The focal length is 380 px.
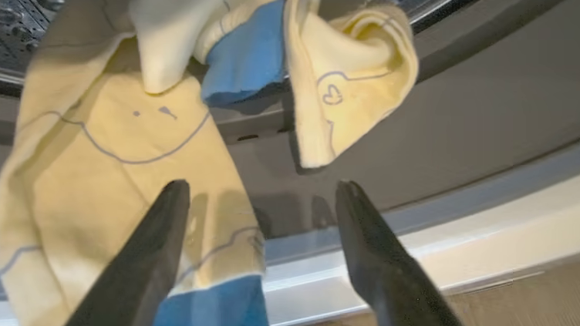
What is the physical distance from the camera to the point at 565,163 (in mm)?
101

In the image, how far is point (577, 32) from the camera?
103 millimetres

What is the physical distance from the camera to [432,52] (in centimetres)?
13.4

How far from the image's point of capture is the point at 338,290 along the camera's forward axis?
0.677ft

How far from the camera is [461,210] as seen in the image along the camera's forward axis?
114mm

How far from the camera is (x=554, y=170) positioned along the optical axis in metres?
0.103

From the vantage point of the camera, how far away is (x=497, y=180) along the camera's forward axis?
110 millimetres

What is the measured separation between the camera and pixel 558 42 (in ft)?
0.350
